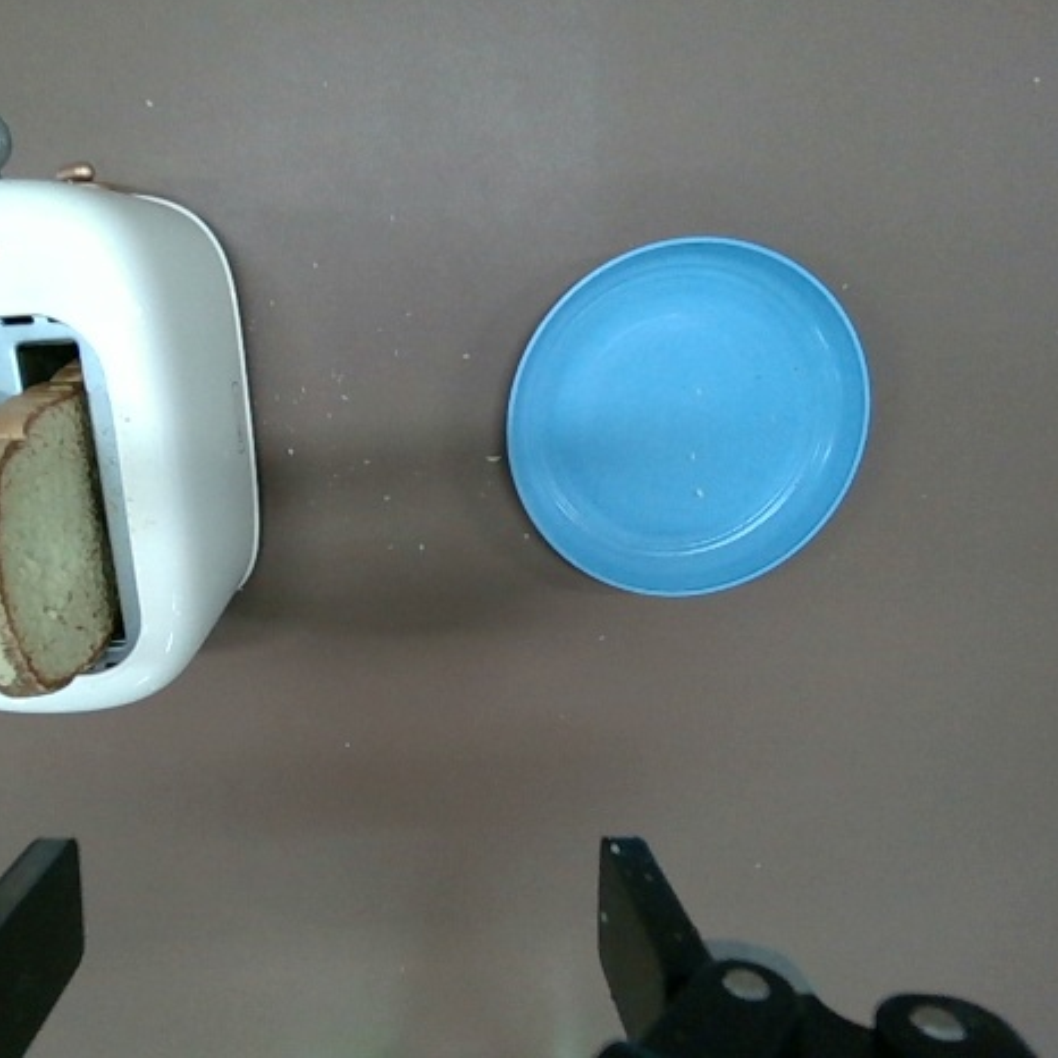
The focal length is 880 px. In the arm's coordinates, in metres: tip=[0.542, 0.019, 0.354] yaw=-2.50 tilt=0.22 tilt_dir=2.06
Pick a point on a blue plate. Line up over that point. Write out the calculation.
Blue plate: at (691, 414)
Where the gripper would land: (400, 443)
Error right in the image: about 0.165 m
Error up in the image: about 0.017 m
Image right, in the arm's axes = (cos(yaw), sin(yaw)) = (cos(-2.50), sin(-2.50)) = (-0.801, -0.598)
Image up, in the arm's axes = (-sin(yaw), cos(yaw)) = (0.598, -0.801)
Move = error right * image right + error up * image up = 0.165 * (-0.801, -0.598) + 0.017 * (0.598, -0.801) = (-0.122, -0.112) m
New position = tip + move = (0.542, 0.019) + (-0.122, -0.112) = (0.420, -0.093) m
Length of the move = sqrt((-0.122)^2 + (-0.112)^2) = 0.166 m
Already lined up (within 0.02 m)? 0.166 >= 0.02, so no
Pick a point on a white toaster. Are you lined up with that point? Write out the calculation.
White toaster: at (175, 355)
Where the gripper would land: (400, 443)
Error right in the image: about -0.086 m
Error up in the image: about 0.068 m
Image right, in the arm's axes = (cos(yaw), sin(yaw)) = (cos(-2.50), sin(-2.50)) = (-0.801, -0.598)
Image up, in the arm's axes = (-sin(yaw), cos(yaw)) = (0.598, -0.801)
Move = error right * image right + error up * image up = -0.086 * (-0.801, -0.598) + 0.068 * (0.598, -0.801) = (0.110, -0.003) m
New position = tip + move = (0.542, 0.019) + (0.110, -0.003) = (0.652, 0.016) m
Length of the move = sqrt(0.110^2 + (-0.003)^2) = 0.110 m
Lined up (within 0.02 m)? 0.110 >= 0.02, so no
